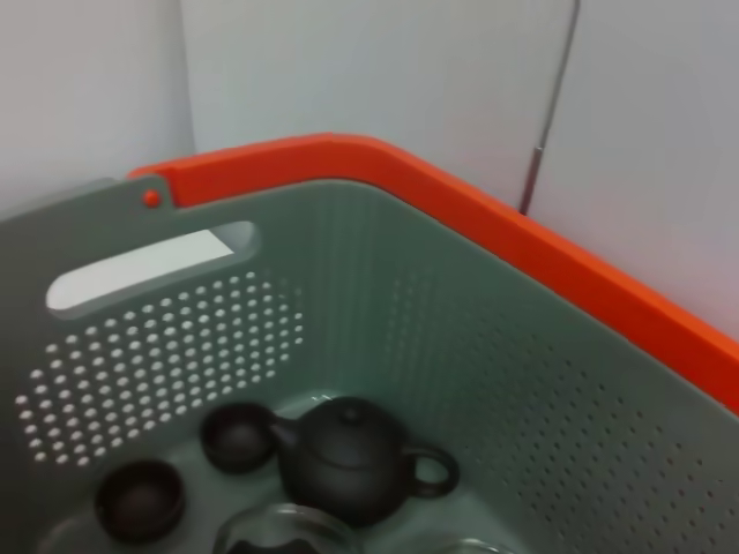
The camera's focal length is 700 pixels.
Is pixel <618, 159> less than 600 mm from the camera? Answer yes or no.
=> yes
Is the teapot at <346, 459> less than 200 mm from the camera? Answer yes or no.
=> no
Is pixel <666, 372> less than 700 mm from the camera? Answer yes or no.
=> yes
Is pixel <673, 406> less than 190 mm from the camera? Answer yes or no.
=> no
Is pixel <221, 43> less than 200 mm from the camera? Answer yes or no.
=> no
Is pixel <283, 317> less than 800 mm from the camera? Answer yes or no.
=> yes
